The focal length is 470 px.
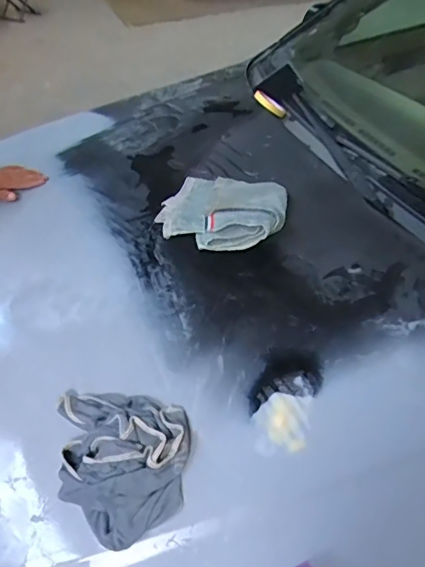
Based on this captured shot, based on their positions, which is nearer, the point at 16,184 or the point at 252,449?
the point at 252,449

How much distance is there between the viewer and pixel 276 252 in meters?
0.829

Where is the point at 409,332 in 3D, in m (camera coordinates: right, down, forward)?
(0.299, 0.074, 0.719)

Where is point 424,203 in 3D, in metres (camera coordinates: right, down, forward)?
(0.420, -0.160, 0.930)

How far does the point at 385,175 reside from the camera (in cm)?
102.9

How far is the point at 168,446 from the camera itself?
23.96 inches

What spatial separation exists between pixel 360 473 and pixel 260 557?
0.163m

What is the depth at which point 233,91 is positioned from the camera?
1335 millimetres

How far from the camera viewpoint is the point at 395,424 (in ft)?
2.116

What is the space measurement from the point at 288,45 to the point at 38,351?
1.308 meters

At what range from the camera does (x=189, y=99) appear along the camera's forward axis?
1.328m

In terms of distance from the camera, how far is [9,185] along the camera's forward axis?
1039mm

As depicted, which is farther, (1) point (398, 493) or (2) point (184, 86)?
(2) point (184, 86)

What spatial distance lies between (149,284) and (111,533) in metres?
0.384

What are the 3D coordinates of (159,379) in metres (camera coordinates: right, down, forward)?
(-0.077, 0.140, 0.697)

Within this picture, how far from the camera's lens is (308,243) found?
0.842 meters

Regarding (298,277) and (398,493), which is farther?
(298,277)

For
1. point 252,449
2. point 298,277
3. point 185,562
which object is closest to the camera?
point 185,562

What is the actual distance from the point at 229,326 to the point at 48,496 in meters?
0.340

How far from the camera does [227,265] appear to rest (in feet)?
2.734

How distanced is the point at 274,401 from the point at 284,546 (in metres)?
0.173

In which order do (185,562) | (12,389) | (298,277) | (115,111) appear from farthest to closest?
1. (115,111)
2. (298,277)
3. (12,389)
4. (185,562)

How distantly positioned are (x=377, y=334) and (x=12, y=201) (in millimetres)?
804
